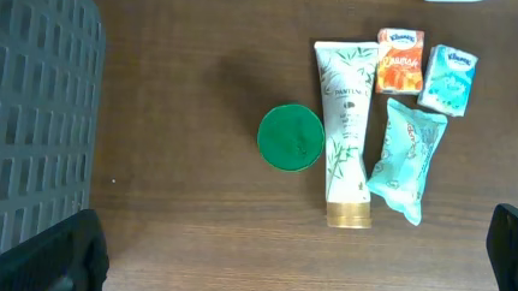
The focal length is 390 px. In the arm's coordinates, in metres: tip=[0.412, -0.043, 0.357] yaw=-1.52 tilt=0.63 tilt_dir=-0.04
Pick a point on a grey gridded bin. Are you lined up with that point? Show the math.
Grey gridded bin: pixel (7, 76)
Where the gripper would land if lowered vertically: (278, 174)
Error right in the picture ≈ -0.191 m
Error up in the picture ≈ 0.071 m
Picture right, in the arm's axes = (cos(yaw), sin(yaw)) = (cos(-1.52), sin(-1.52)) = (0.051, -0.999)
Picture up, in the arm's axes = (-sin(yaw), cos(yaw)) = (0.999, 0.051)
Move = error right × picture right + error up × picture up = -0.191 × (0.051, -0.999) + 0.071 × (0.999, 0.051) = (0.061, 0.194) m
Target = tip + move = (0.412, -0.043) + (0.061, 0.194) = (0.473, 0.151) m
Length of the move = √(0.061² + 0.194²) = 0.203 m
Lined up (within 0.02 m)? 0.203 ≥ 0.02, so no
